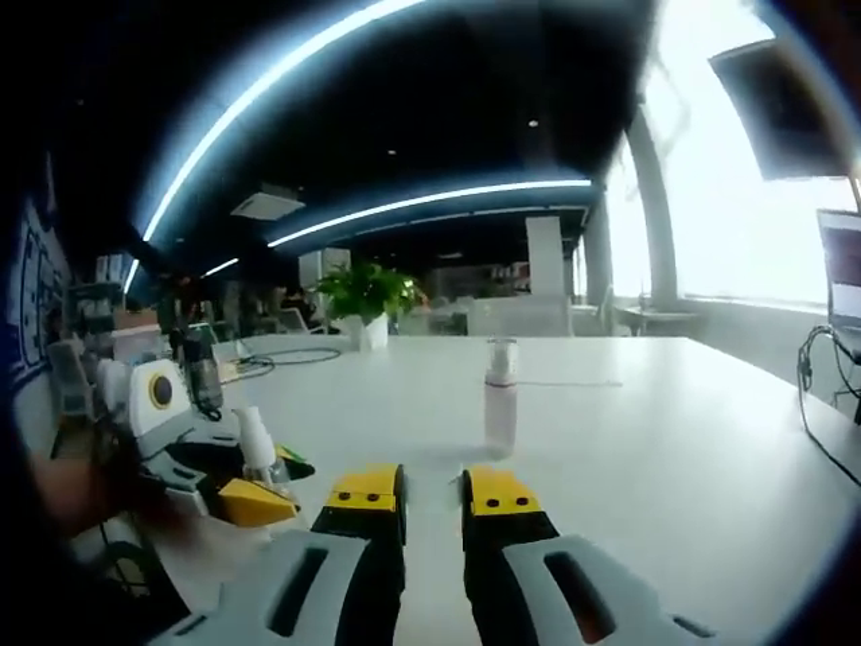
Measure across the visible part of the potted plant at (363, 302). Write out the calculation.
Physical span: about 25.0 cm
Edge pixels: (343, 321), (398, 273)
Span in the image = sqrt((398 - 343)^2 + (321 - 273)^2) = 73 px
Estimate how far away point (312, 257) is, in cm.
484.1
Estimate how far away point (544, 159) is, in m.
2.85
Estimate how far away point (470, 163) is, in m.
3.00
